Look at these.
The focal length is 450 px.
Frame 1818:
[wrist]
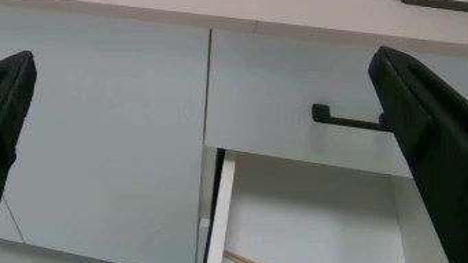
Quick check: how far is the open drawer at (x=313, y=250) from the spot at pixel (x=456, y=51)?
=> Straight-line distance, the open drawer at (x=313, y=250) to the spot at pixel (x=456, y=51): 40 cm.
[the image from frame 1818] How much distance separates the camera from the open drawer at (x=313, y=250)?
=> In camera coordinates, the open drawer at (x=313, y=250) has a depth of 77 cm.
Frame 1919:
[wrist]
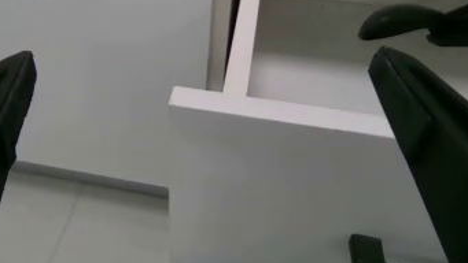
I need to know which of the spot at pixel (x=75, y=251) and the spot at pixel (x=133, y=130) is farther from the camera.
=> Between the spot at pixel (x=75, y=251) and the spot at pixel (x=133, y=130), the more distant from the lens is the spot at pixel (x=75, y=251).
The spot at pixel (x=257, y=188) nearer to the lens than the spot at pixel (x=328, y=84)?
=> yep
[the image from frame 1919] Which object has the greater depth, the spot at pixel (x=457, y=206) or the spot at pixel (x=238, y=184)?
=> Between the spot at pixel (x=238, y=184) and the spot at pixel (x=457, y=206), the one that lies farther from the camera is the spot at pixel (x=238, y=184).
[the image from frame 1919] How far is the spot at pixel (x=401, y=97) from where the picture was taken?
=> From where the picture was taken, the spot at pixel (x=401, y=97) is about 12 cm away.
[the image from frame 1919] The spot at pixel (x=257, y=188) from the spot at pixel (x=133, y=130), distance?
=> The distance from the spot at pixel (x=257, y=188) to the spot at pixel (x=133, y=130) is 35 cm.
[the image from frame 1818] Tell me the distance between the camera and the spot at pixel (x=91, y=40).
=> The depth of the spot at pixel (x=91, y=40) is 54 cm.
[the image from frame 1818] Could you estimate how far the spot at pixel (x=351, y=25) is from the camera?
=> The camera depth at the spot at pixel (x=351, y=25) is 49 cm.
